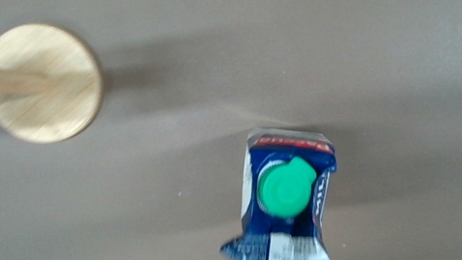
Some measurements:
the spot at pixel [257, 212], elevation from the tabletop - 19.1 cm.
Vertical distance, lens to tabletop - 40.8 cm.
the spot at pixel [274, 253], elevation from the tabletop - 19.6 cm.
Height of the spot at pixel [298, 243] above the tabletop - 19.5 cm.
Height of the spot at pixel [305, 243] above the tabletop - 19.5 cm.
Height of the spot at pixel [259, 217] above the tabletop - 19.1 cm.
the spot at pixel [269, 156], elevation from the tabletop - 18.5 cm.
